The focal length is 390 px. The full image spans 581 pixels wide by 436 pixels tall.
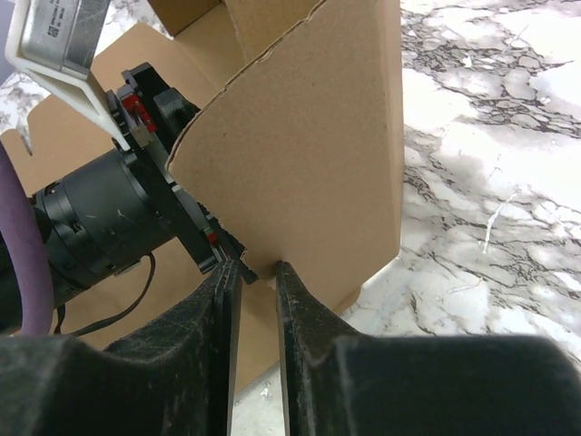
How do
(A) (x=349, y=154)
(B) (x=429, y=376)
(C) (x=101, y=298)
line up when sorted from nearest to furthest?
(B) (x=429, y=376)
(A) (x=349, y=154)
(C) (x=101, y=298)

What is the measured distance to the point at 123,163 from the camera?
0.180 meters

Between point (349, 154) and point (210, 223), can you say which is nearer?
point (349, 154)

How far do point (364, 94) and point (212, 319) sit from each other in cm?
7.7

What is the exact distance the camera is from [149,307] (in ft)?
0.904

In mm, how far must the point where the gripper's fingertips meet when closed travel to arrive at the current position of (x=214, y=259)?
58

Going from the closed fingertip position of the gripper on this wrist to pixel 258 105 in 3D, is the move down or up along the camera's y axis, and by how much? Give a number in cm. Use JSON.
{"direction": "up", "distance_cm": 4.9}

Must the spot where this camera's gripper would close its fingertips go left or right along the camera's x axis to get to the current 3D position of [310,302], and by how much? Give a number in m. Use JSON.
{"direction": "right", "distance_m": 0.018}

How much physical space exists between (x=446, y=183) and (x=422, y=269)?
0.184ft

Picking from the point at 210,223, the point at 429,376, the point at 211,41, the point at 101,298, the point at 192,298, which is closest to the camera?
the point at 429,376

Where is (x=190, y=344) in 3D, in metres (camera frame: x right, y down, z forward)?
(-0.019, 0.024, 0.072)

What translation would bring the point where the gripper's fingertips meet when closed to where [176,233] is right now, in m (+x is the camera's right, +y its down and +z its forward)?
(-0.042, -0.012, 0.038)

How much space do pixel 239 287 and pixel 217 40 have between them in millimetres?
290

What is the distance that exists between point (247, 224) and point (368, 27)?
0.222 feet

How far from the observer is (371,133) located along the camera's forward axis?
5.21 inches

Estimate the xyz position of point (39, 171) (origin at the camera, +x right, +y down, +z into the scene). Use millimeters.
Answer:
(-246, -46, 372)

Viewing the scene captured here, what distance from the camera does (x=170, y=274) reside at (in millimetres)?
280

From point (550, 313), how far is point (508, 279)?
0.024 metres

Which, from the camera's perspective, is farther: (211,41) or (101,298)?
(211,41)

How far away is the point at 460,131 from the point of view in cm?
25.4

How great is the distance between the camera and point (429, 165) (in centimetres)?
25.2

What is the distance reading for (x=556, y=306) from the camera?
0.203 m

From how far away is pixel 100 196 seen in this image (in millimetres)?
178

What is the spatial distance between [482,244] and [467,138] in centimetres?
7.0

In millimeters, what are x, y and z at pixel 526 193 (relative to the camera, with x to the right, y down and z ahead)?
(133, -14, 228)

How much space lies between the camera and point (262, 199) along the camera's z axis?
126 millimetres

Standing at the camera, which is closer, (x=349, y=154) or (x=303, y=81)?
(x=303, y=81)
